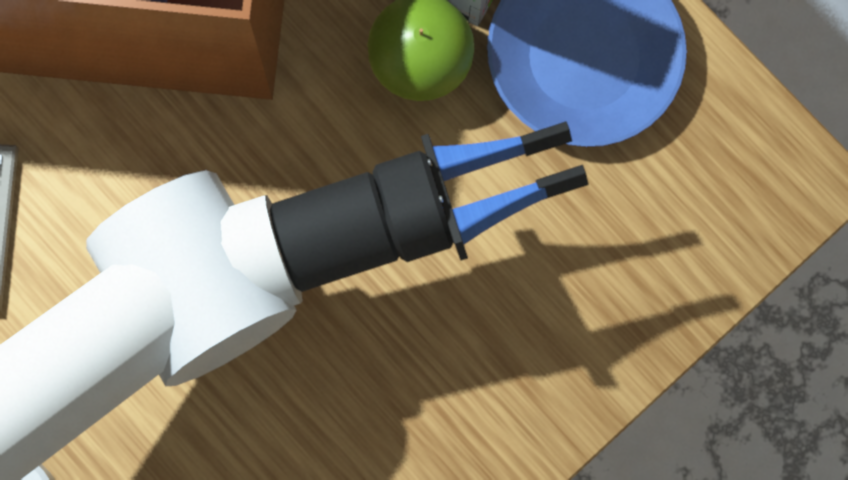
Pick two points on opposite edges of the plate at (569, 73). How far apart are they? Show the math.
Actual span ≈ 15.0 cm
Edges: (491, 73), (683, 73)
Span in the image = 683 - 491 = 192 px
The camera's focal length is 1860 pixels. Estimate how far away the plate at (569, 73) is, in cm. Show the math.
Depth = focal length × actual span / span in the image = 1860 × 15.0 / 192 = 145.3 cm
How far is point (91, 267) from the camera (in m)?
1.446
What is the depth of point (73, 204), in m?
1.454
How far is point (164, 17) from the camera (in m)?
1.270
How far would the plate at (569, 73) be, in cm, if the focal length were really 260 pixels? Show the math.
Depth = focal length × actual span / span in the image = 260 × 15.0 / 192 = 20.3 cm
